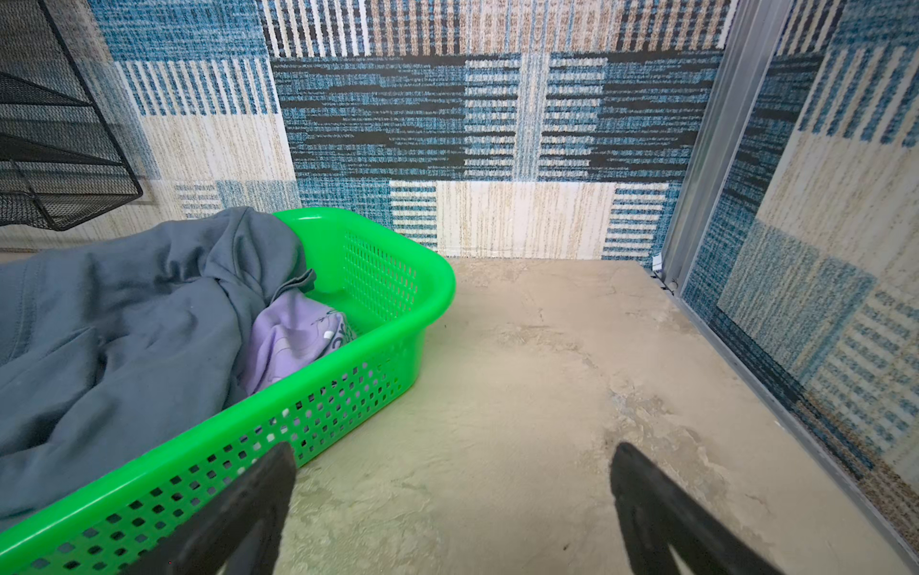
<question>Tell me the along-axis distance from the gripper's tips to the large blue-grey t-shirt seen at 124,323.</question>
<answer>16.5 centimeters</answer>
<question>What's the distance to the lavender t-shirt seen at 287,339 from the camera position?</question>
<answer>24.8 centimeters</answer>
<question>How far should you strafe to line up with the large blue-grey t-shirt seen at 124,323?</question>
<answer>26.9 centimeters to the left</answer>
<question>Estimate the left/right move needed to align the gripper with the lavender t-shirt seen at 287,339.</question>
<answer>12.5 centimeters to the left</answer>
